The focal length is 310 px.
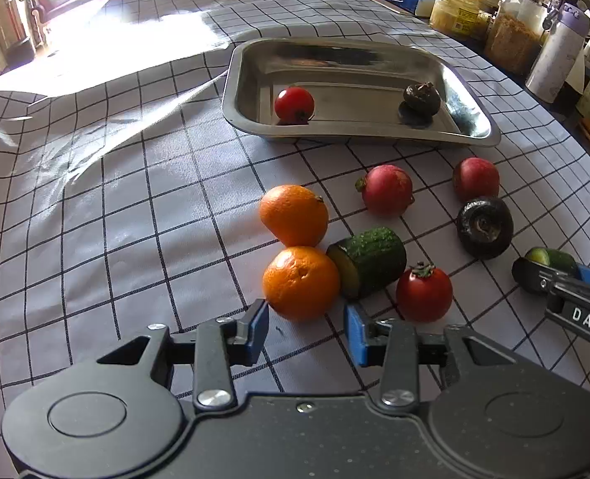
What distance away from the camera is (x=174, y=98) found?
0.280m

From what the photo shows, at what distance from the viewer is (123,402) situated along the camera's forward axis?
0.181 ft

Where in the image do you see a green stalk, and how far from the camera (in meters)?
(423,271), 0.153 meters

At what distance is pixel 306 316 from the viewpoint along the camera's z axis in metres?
0.155

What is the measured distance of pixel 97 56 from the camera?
1.173ft

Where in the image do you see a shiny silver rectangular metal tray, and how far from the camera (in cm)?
[347,51], 30.5 cm

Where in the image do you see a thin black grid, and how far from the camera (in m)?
[96,212], 0.204 m

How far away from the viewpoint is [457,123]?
277 millimetres

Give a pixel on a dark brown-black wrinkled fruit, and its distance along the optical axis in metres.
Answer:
(422, 96), 0.266 metres

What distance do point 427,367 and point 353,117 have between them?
22.1 centimetres

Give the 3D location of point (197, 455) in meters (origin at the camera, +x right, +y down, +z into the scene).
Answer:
(-0.018, 0.040, 0.045)

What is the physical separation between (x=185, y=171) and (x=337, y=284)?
14.7 centimetres

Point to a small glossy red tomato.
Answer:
(294, 103)

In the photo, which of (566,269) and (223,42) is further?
(223,42)

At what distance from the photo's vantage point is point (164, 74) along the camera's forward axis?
0.296 m

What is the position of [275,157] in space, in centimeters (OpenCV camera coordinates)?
(-1.5, -6.4, 23.8)

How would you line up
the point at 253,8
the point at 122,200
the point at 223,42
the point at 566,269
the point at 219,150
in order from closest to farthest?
the point at 566,269
the point at 122,200
the point at 219,150
the point at 223,42
the point at 253,8

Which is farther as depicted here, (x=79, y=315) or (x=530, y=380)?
(x=79, y=315)

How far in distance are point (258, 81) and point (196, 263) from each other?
20.5 cm

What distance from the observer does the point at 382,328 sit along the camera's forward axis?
102mm

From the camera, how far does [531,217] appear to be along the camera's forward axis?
222 millimetres

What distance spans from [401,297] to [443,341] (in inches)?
2.85
